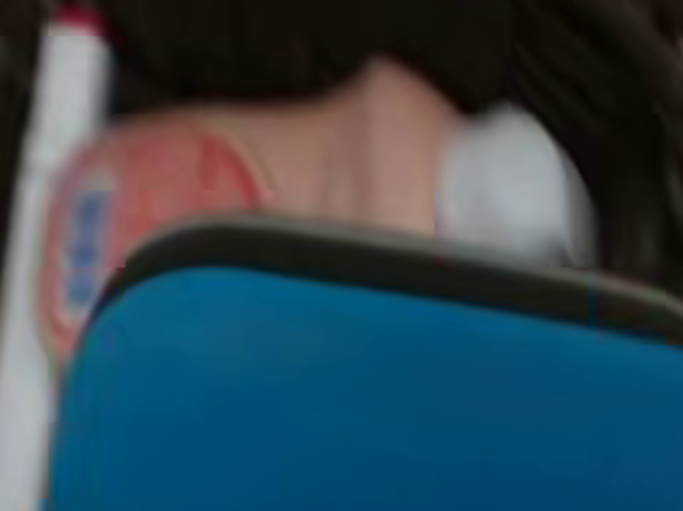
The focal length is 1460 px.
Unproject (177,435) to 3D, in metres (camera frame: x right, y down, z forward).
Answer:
(-0.011, 0.013, 0.101)

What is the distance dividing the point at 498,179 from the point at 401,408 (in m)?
0.144

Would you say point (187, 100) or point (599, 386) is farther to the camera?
point (187, 100)

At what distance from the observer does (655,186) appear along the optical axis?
225 mm

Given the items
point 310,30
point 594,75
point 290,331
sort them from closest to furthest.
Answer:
1. point 290,331
2. point 594,75
3. point 310,30

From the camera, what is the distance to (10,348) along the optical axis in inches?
11.81

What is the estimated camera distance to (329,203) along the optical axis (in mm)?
258

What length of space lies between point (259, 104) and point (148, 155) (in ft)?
0.147

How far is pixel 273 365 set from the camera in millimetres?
101

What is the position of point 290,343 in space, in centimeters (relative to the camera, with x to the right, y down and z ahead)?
(-0.4, 0.6, 10.1)

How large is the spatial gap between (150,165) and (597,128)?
0.089 m

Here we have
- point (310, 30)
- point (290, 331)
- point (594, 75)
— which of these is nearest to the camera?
point (290, 331)

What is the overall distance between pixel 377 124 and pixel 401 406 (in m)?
0.161

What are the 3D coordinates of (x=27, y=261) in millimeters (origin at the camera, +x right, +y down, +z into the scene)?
(-65, 1, 300)

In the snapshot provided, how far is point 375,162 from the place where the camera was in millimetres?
256

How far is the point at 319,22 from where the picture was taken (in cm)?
29.4

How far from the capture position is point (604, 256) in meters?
0.230

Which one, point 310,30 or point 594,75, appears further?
point 310,30

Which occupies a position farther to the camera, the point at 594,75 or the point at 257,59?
the point at 257,59

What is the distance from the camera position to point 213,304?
0.328 ft

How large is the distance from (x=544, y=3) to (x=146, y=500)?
15.9 centimetres

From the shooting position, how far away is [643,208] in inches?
8.89
